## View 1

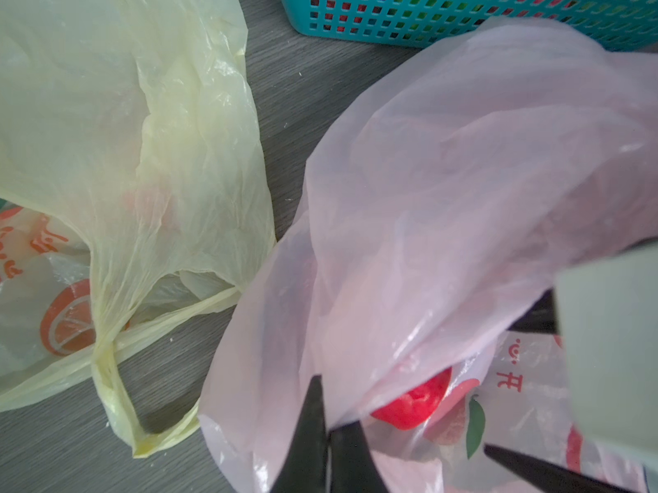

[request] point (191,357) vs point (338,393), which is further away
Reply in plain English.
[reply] Point (191,357) is more distant.
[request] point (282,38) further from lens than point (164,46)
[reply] yes
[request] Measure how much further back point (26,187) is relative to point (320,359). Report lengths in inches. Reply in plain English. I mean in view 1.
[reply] The gap is 2.0 inches.
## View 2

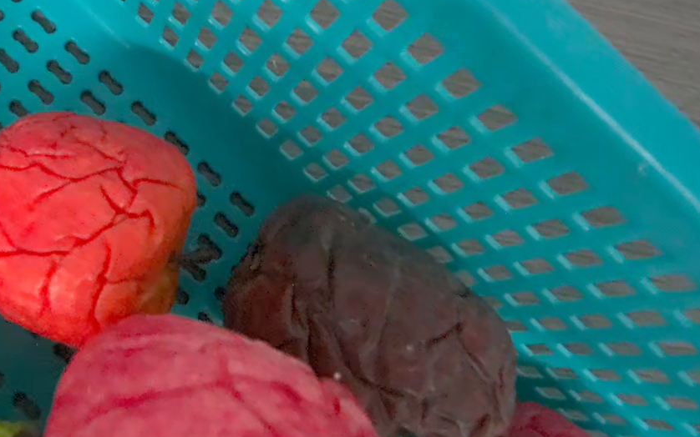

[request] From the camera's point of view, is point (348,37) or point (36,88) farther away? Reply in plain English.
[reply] Probably point (36,88).
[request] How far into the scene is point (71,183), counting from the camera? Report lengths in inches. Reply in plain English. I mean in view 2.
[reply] About 4.9 inches from the camera.
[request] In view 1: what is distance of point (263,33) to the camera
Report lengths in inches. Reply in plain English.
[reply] It's 8.5 inches away.
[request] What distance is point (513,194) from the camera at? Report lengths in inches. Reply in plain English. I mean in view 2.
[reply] 6.2 inches, roughly.
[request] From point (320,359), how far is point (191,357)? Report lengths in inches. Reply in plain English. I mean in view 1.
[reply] They're about 6.1 inches apart.
